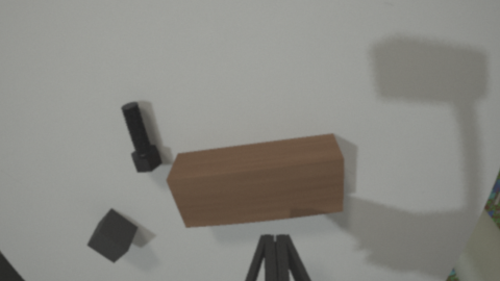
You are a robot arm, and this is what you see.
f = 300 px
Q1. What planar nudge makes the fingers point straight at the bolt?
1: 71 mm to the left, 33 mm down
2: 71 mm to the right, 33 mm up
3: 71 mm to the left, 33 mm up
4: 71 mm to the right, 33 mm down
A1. 3: 71 mm to the left, 33 mm up

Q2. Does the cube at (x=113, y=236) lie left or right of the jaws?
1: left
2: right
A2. 1: left

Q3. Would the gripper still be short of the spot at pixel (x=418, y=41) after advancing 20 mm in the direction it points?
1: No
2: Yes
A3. 2: Yes

